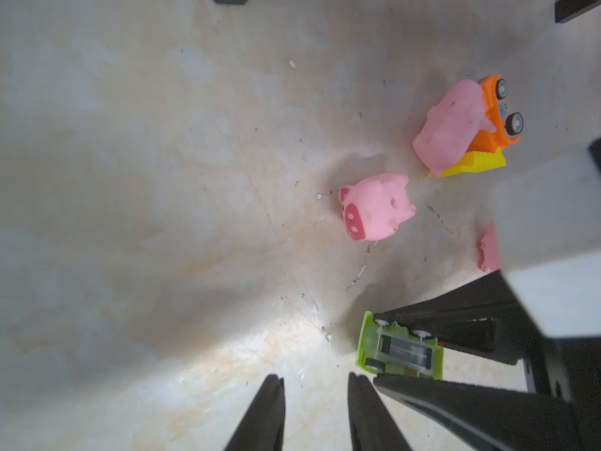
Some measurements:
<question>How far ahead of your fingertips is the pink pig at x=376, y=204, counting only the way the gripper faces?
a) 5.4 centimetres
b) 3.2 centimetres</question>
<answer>a) 5.4 centimetres</answer>
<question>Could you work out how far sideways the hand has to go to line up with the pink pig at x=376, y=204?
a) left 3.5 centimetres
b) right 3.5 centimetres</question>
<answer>b) right 3.5 centimetres</answer>
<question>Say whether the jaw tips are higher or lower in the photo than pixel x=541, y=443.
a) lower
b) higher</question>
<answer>b) higher</answer>
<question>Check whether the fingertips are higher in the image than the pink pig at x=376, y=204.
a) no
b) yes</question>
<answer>a) no</answer>
